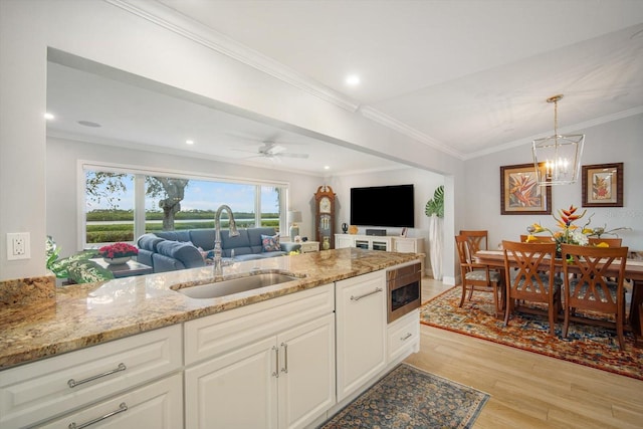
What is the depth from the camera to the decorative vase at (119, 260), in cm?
365.8
